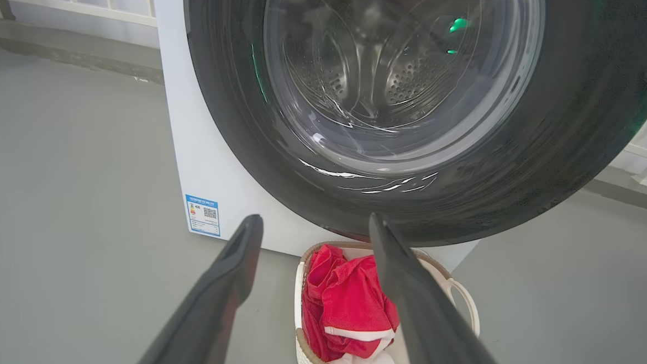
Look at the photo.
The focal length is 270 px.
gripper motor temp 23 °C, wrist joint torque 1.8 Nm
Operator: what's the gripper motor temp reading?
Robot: 23 °C
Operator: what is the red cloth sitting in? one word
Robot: basket
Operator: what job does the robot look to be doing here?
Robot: loading or unloading laundry
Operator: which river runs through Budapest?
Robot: the Danube
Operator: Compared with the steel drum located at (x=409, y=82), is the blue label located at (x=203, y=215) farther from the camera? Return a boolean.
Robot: true
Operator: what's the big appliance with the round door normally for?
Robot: washing clothes
